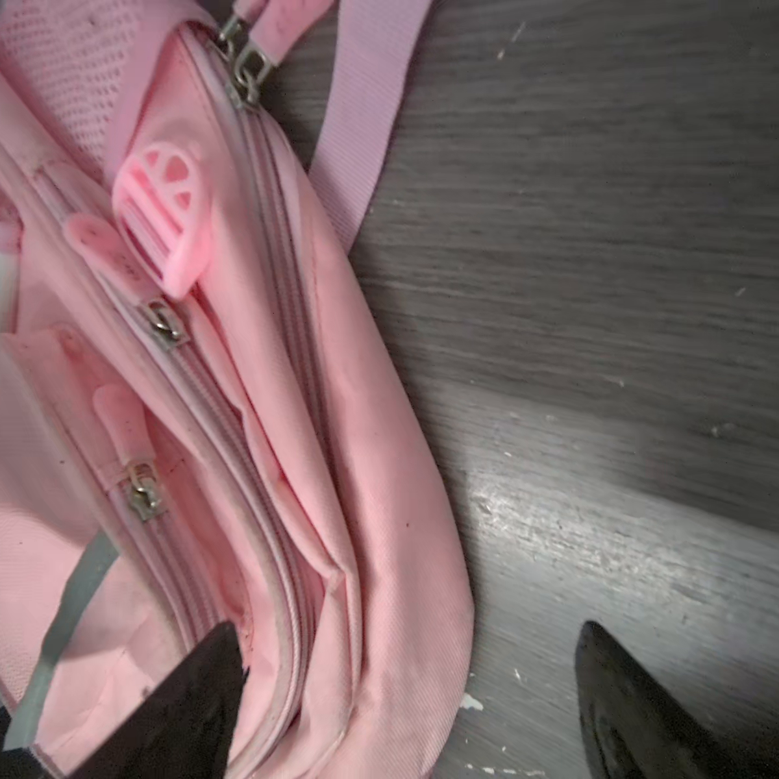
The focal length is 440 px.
**Sorting the image centre and the pink plastic buckle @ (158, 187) by x ascending, which comes first, the object or the centre?**
the object

**Which way, left or right, should a helper shove the pink plastic buckle, as seen by the camera, so the gap between it and the gripper grows?**
left

**Reading the photo right to left like a line of Arabic text, do you come to the bag @ (119, 431) after or before the photo's centre?**
after

**Splitting the image down the middle, would the right piece hold more or less of the bag @ (119, 431) than the left piece?**
less

